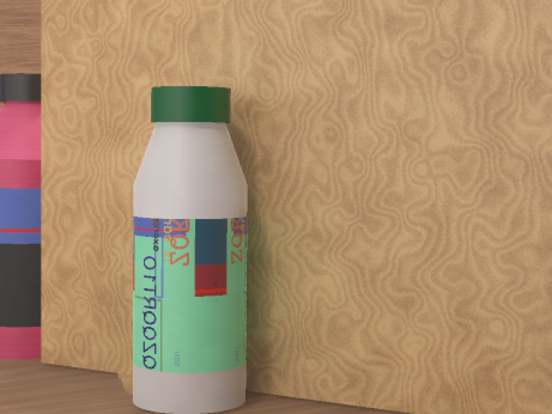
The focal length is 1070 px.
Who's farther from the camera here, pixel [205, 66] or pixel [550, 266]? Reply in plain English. Between pixel [550, 266] and pixel [205, 66], the one that lies farther from the camera is pixel [205, 66].
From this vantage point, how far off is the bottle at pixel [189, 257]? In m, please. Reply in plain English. Looking through the camera, the bottle at pixel [189, 257] is about 0.384 m away.
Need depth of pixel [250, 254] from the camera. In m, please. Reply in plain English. The distance between the camera and pixel [250, 254] comes out to 0.422 m.
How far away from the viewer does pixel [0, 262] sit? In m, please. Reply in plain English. Pixel [0, 262] sits 0.489 m from the camera.
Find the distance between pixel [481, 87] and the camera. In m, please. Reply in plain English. The depth at pixel [481, 87] is 0.372 m.
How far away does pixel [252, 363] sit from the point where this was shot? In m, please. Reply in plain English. Looking through the camera, pixel [252, 363] is about 0.424 m away.
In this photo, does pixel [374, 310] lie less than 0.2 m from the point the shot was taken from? no
